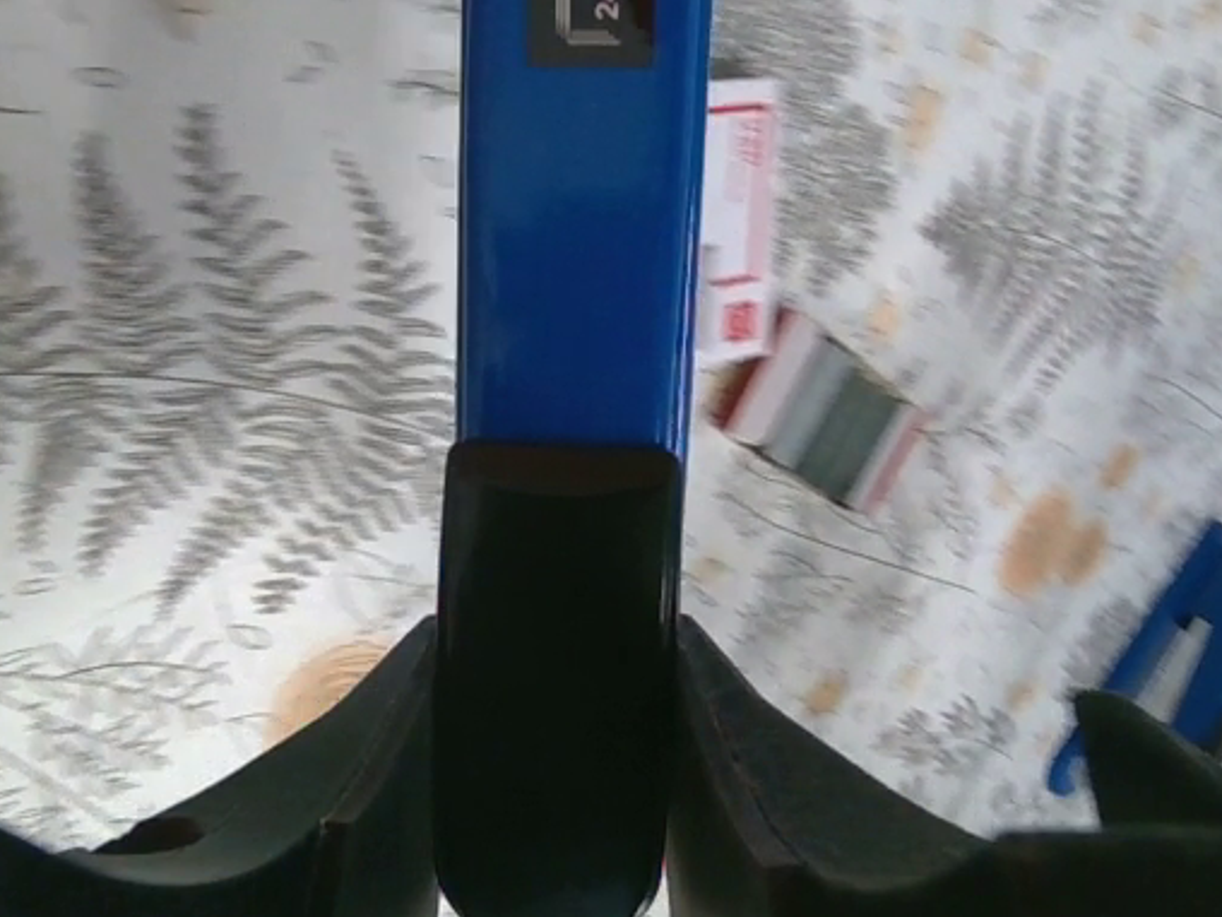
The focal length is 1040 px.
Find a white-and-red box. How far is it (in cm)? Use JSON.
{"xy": [744, 119], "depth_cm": 24.1}
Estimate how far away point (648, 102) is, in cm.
10.4
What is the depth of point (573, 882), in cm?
11.7
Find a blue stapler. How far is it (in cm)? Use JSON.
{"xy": [1182, 670], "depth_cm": 48.1}
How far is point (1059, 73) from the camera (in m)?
0.320
